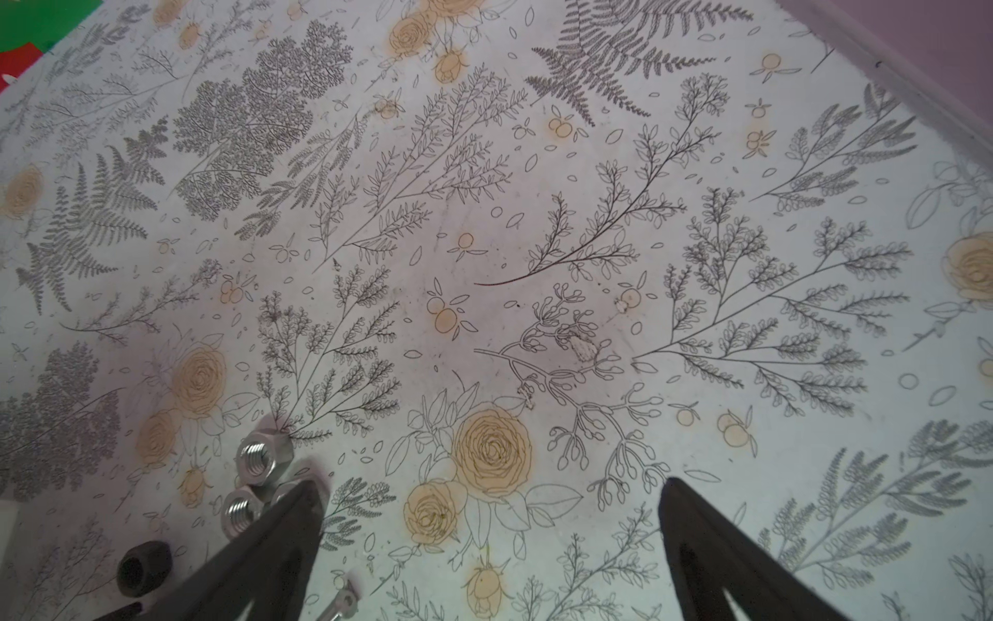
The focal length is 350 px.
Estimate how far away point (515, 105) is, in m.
0.20
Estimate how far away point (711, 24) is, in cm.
18.8
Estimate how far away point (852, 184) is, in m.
0.16
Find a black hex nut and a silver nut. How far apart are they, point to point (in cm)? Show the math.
Black hex nut: pixel (143, 567), depth: about 18.4 cm
Silver nut: pixel (264, 458), depth: about 18.6 cm
Gap across the image: about 8.3 cm
Depth gap = 18.6 - 18.4 = 0.2 cm
Straight-line distance = sqrt(gap across the image^2 + depth gap^2) = sqrt(8.3^2 + 0.2^2) = 8.3 cm
